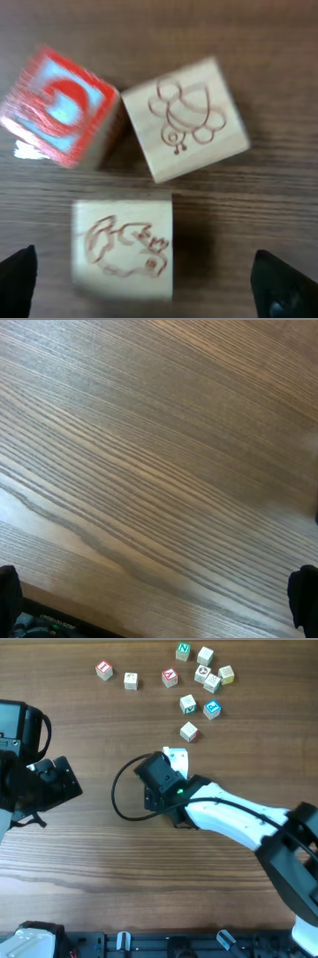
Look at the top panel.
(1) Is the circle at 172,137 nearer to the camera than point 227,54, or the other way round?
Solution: The circle at 172,137 is in front.
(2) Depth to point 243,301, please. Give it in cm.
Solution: The depth is 11.4 centimeters.
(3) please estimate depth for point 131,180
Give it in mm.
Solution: The depth is 117 millimeters.
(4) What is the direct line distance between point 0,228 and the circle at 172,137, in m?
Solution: approx 0.086 meters
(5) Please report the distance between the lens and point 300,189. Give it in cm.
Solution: The depth is 11.4 centimeters.
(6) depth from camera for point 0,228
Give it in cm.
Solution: Approximately 11.8 centimeters.
